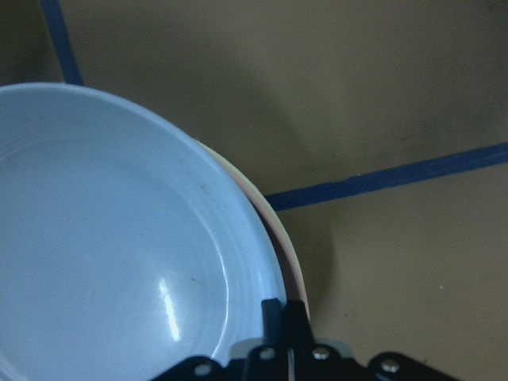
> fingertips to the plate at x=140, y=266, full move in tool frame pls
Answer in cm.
That's 7.4 cm to the left, 1.3 cm up and 4.0 cm forward.
